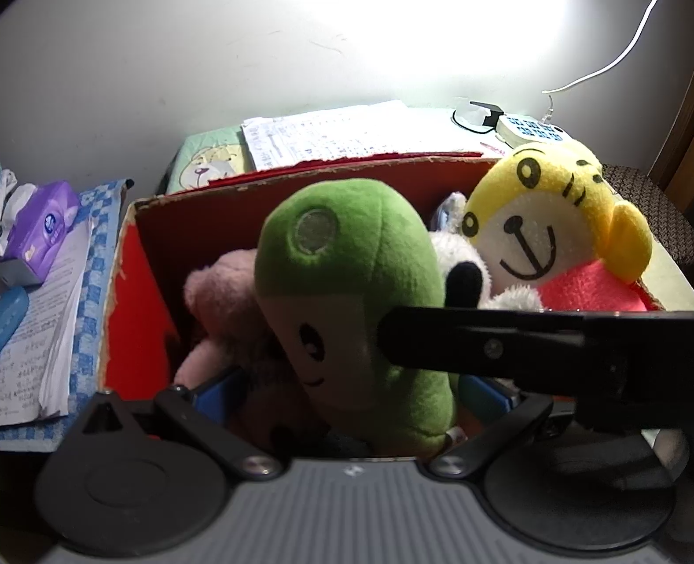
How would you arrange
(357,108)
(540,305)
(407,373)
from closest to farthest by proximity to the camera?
(407,373) → (540,305) → (357,108)

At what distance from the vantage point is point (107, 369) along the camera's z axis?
0.327 ft

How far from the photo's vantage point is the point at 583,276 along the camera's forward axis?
14.2 cm

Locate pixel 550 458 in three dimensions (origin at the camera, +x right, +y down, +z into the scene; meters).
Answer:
(0.043, 0.037, 0.052)

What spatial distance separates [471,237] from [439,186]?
4.5 centimetres

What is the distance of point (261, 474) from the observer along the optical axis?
56 millimetres

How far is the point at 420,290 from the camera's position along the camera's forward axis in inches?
3.86

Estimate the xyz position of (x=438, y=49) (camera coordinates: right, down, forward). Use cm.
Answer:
(16.5, -43.0, 47.3)

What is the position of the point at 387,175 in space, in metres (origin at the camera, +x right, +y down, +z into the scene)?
(0.025, -0.066, 0.196)

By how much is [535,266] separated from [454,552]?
0.520 feet

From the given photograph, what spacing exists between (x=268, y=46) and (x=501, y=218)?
0.46 metres

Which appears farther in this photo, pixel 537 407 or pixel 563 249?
pixel 563 249

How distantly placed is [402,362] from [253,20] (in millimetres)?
529

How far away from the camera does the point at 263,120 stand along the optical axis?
47.7cm

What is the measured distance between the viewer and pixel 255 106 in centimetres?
48.4

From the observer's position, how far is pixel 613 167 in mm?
810

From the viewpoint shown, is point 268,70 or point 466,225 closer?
point 466,225

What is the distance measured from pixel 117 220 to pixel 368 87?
463 millimetres

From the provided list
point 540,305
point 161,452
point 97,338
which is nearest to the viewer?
point 161,452

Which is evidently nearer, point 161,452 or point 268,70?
point 161,452

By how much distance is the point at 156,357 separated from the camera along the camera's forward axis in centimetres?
15.4

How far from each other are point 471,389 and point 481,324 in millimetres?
48

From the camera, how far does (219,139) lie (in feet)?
1.51
